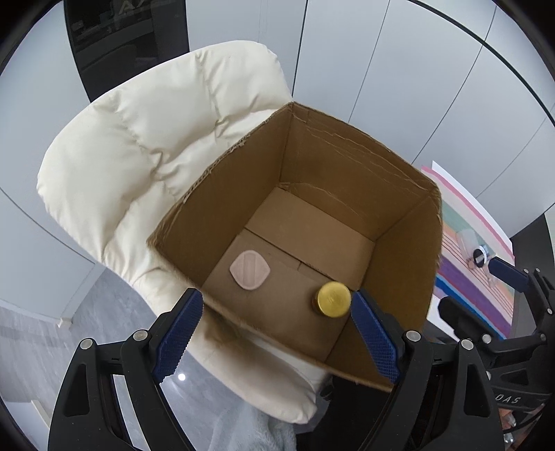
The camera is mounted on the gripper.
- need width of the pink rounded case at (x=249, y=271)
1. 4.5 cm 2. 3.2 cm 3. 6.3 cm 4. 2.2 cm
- 3
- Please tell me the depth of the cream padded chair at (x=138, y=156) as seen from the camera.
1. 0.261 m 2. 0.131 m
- 1
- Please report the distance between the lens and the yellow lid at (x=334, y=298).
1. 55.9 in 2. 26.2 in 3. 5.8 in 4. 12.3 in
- 4
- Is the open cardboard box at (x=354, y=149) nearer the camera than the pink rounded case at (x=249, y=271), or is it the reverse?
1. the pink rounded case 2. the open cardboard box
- 2
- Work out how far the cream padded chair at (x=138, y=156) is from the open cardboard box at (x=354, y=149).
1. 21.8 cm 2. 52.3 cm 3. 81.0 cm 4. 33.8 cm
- 4
